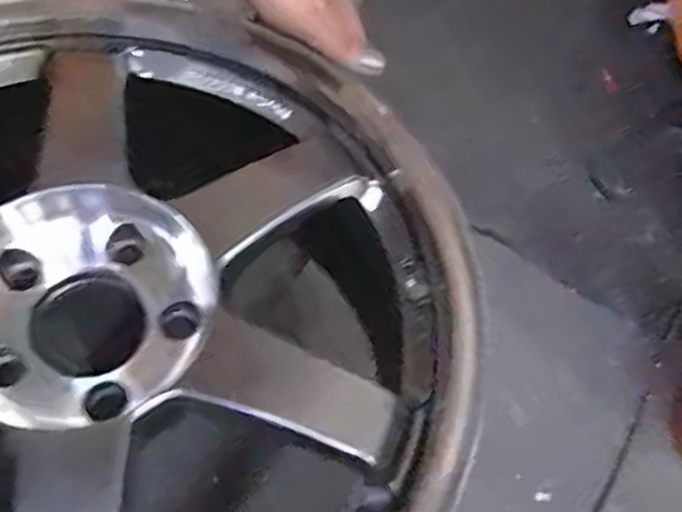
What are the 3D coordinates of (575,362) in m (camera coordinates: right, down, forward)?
(0.270, 0.122, 0.791)

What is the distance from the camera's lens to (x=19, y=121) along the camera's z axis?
49.7 centimetres

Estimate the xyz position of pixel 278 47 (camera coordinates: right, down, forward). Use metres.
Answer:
(-0.047, -0.158, 0.527)

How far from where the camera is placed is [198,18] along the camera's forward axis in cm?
53.1

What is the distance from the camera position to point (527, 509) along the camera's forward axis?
0.723 meters

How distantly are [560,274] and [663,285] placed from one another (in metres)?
0.129

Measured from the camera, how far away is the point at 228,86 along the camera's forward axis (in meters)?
0.543

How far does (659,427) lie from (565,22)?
0.637m

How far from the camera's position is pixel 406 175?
491mm

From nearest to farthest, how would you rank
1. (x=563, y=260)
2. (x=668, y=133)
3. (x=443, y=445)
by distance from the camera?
1. (x=443, y=445)
2. (x=563, y=260)
3. (x=668, y=133)

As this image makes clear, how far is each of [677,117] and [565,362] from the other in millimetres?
410

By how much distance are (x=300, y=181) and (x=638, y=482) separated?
498 mm

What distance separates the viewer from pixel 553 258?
0.845 metres

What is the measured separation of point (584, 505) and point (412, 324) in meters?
0.389

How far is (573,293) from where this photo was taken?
2.694 feet

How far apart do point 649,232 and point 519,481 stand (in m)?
0.367

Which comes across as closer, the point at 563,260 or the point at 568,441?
the point at 568,441

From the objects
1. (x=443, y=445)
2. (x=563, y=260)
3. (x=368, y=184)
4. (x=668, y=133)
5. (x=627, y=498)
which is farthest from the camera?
(x=668, y=133)

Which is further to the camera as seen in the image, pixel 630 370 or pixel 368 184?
pixel 630 370

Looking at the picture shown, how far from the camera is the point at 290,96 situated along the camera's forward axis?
0.534 m

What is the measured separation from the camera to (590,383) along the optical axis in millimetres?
779

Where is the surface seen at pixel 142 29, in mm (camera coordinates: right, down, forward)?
(-152, -174, 533)

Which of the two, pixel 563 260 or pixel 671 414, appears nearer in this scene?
pixel 671 414
